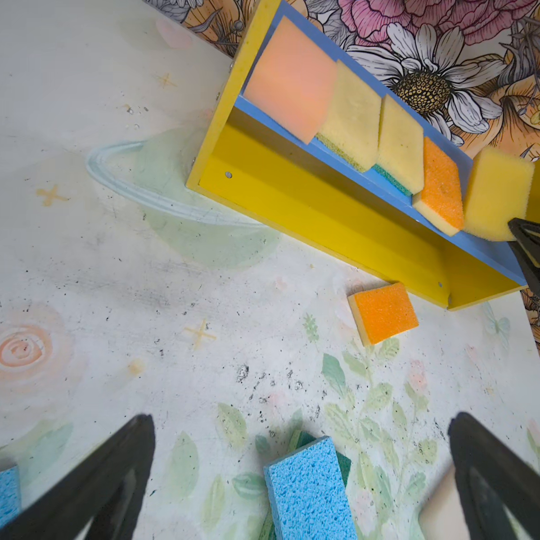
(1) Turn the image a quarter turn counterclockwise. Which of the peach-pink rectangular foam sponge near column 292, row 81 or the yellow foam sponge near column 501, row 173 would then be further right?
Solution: the yellow foam sponge
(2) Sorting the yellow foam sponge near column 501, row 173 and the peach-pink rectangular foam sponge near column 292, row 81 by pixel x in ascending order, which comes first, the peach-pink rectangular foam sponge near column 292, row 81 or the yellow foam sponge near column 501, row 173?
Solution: the peach-pink rectangular foam sponge
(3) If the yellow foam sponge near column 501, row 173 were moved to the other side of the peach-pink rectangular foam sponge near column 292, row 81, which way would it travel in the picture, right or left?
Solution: left
